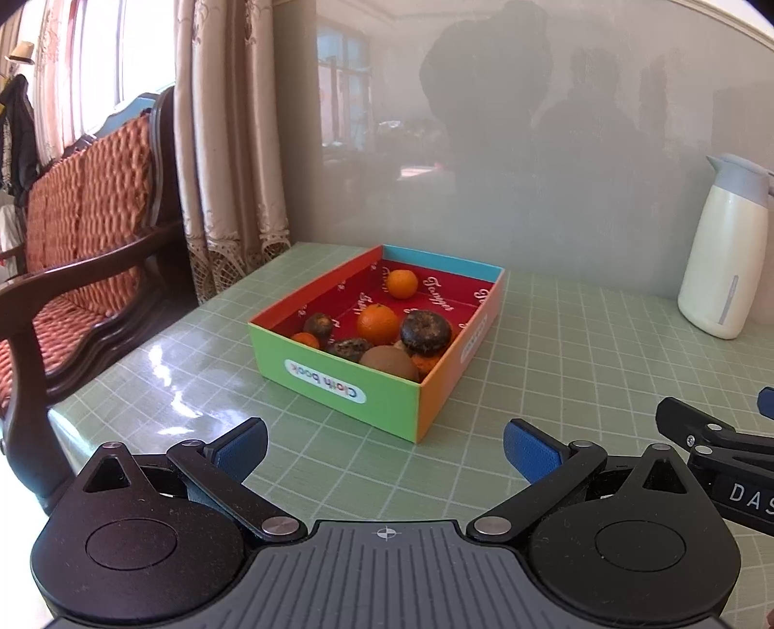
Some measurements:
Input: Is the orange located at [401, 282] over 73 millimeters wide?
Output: Nope
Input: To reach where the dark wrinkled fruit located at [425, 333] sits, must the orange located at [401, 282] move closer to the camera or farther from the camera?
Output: Closer
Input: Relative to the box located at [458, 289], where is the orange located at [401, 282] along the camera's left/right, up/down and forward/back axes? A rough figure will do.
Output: Left by 72 millimeters; up by 8 millimeters; back by 2 millimeters
